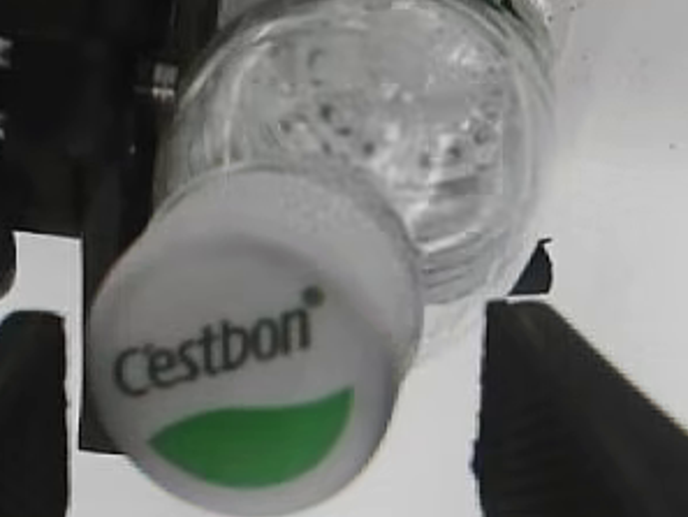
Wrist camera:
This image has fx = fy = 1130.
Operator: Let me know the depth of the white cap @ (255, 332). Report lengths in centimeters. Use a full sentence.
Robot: From the viewpoint of this photo, the white cap @ (255, 332) is 10.9 centimetres away.
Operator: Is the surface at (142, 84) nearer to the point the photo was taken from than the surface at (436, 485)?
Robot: yep
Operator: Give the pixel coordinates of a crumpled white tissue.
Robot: I don't see any crumpled white tissue in this image.
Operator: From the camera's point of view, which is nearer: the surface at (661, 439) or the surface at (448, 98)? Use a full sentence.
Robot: Between the surface at (661, 439) and the surface at (448, 98), the one more in the foreground is the surface at (661, 439).
